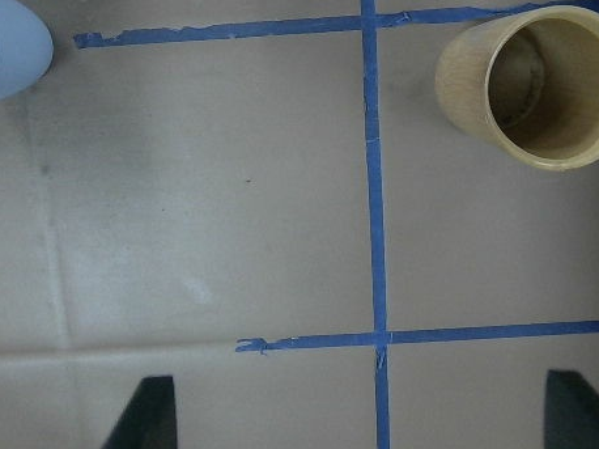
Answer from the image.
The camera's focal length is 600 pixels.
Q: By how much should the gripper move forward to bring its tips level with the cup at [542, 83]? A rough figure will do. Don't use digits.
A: Two hundred sixty-seven millimetres.
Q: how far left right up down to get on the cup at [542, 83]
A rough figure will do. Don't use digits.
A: Right: one hundred forty-seven millimetres, up: ninety-two millimetres.
